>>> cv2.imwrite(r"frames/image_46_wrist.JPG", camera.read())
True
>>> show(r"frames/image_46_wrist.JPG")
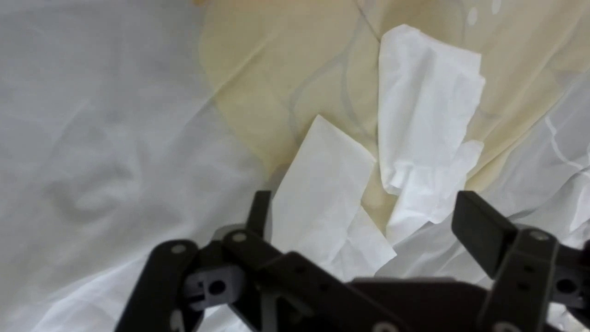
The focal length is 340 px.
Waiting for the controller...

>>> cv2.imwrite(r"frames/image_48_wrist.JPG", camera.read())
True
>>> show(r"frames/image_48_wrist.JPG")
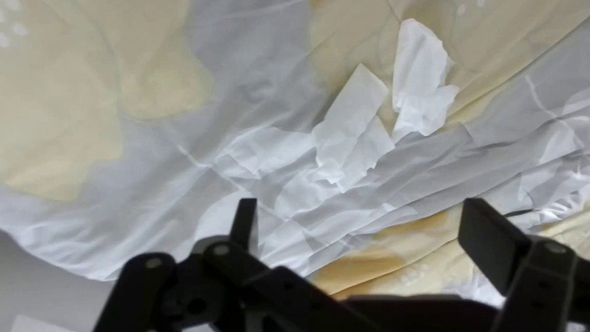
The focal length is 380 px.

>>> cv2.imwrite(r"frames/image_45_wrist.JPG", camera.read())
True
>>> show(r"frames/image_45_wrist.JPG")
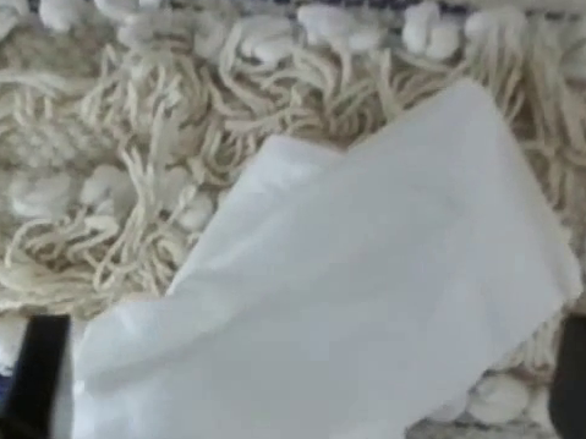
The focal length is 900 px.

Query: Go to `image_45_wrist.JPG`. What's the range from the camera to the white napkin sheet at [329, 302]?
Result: 21.5 cm
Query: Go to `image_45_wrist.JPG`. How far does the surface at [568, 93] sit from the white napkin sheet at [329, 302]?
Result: 7.9 cm
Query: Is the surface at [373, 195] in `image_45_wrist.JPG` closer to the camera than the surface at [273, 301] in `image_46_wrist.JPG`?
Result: no
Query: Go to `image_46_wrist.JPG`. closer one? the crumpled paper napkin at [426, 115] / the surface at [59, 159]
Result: the surface at [59, 159]
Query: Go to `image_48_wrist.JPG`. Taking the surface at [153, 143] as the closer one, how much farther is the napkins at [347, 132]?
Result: 8.0 cm
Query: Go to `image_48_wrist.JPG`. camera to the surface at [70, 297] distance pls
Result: 89.4 cm
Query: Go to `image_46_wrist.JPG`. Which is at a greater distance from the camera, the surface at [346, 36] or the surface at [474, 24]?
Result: the surface at [474, 24]
